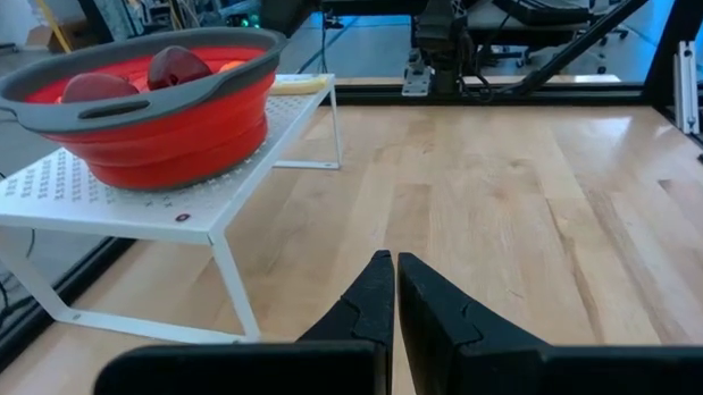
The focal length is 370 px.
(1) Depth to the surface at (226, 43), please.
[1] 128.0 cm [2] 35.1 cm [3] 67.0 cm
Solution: [2] 35.1 cm
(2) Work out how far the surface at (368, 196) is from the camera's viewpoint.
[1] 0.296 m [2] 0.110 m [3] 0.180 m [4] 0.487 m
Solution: [4] 0.487 m
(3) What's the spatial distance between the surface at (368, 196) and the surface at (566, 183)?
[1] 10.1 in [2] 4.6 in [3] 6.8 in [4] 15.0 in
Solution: [1] 10.1 in
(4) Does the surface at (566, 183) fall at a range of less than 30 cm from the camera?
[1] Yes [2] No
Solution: [2] No
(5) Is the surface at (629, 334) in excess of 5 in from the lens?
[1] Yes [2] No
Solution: [1] Yes
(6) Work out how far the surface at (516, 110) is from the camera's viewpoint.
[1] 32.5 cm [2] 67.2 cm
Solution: [2] 67.2 cm
